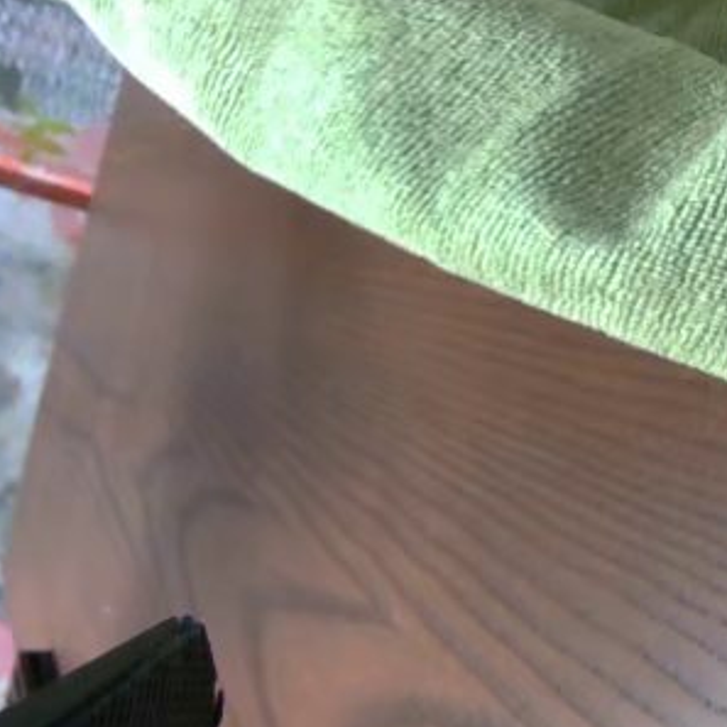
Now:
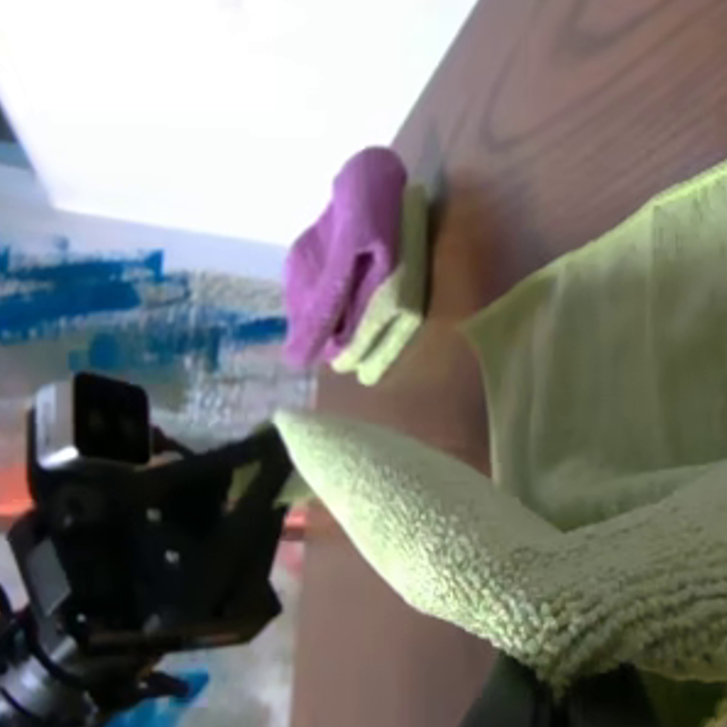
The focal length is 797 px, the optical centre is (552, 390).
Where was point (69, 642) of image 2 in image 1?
out of view
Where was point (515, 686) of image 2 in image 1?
on the gripper
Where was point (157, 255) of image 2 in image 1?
out of view
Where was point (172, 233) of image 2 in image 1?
out of view
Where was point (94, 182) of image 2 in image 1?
out of view
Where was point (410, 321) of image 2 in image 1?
out of view
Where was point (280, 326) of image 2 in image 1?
out of view
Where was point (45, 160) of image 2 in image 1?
out of view
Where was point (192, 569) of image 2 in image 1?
out of view
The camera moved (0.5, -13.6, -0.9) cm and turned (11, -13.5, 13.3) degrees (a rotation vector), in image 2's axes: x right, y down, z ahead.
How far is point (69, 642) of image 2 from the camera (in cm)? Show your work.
Same point in image 1: out of view, so can't triangulate
Depth by eye ≈ 28.5 cm
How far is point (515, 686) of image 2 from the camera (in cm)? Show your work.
Same point in image 1: it moves with the camera, so can't triangulate
Depth by eye ≈ 7.4 cm
